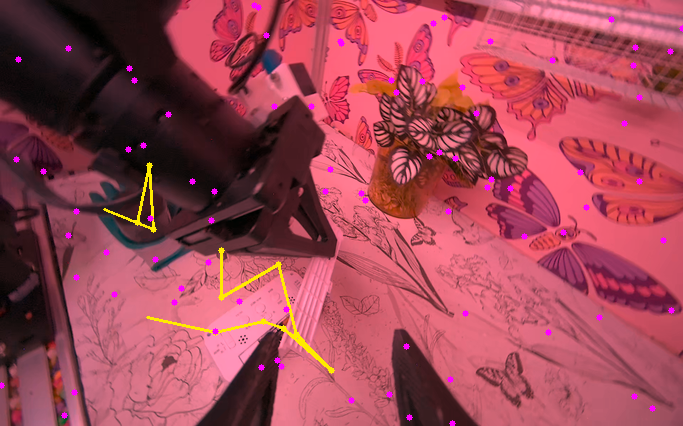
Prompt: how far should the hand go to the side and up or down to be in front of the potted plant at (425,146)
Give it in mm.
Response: 123 millimeters to the right, then 10 millimeters up.

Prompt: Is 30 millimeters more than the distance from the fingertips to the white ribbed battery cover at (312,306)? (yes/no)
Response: No.

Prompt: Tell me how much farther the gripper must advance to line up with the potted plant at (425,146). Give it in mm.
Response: 274 millimeters.

